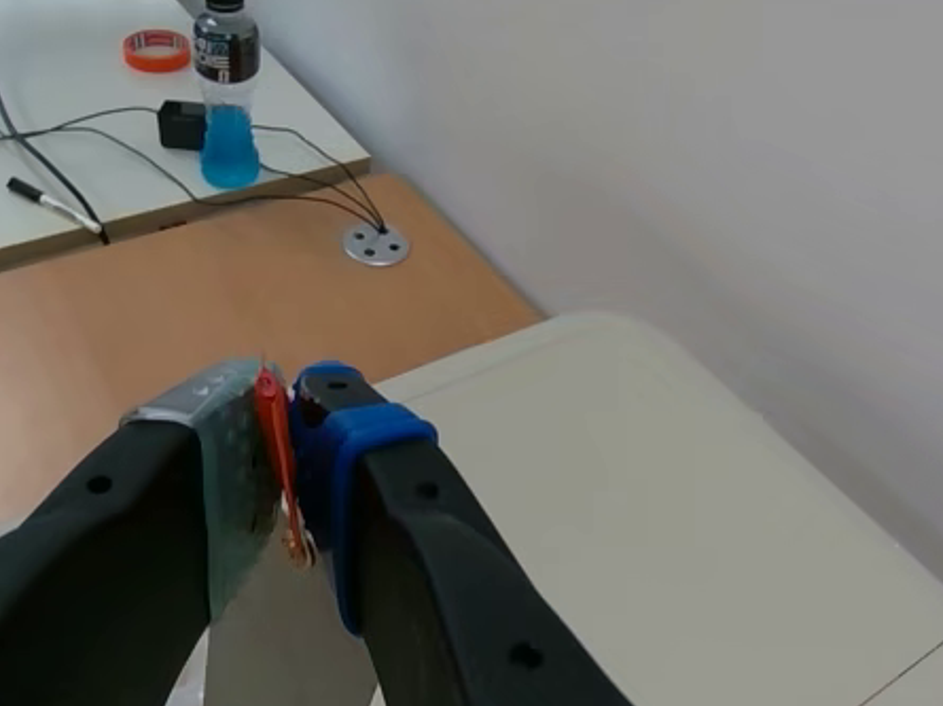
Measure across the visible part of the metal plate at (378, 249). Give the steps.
Physical size ≈ 7.6 cm
Opposite edges: (343, 239), (410, 252)
Apparent size = √((410 - 343)² + (252 - 239)²) = 68 px
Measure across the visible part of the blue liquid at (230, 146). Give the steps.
Physical size ≈ 9.0 cm
Opposite edges: (230, 107), (230, 187)
Apparent size = 187 - 107 = 80 px
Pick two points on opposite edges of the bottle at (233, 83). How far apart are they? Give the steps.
Physical size ≈ 5.7 cm
Opposite edges: (202, 83), (255, 83)
Apparent size = 255 - 202 = 53 px
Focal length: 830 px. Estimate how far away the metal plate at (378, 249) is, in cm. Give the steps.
Depth = focal length · physical size / apparent size = 830 · 7.6 / 68 = 92.8 cm
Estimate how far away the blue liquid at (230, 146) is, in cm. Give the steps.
Depth = focal length · physical size / apparent size = 830 · 9.0 / 80 = 93.4 cm
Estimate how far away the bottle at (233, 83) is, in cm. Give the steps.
Depth = focal length · physical size / apparent size = 830 · 5.7 / 53 = 89.3 cm
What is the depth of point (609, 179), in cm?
73.3
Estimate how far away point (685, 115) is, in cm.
64.1
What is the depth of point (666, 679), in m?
0.38
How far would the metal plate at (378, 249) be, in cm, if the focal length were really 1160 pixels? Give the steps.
Depth = focal length · physical size / apparent size = 1160 · 7.6 / 68 = 129.6 cm
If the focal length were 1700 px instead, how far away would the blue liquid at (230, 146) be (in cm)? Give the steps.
Depth = focal length · physical size / apparent size = 1700 · 9.0 / 80 = 191.2 cm
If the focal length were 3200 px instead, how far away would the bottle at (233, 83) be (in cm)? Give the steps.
Depth = focal length · physical size / apparent size = 3200 · 5.7 / 53 = 344.2 cm
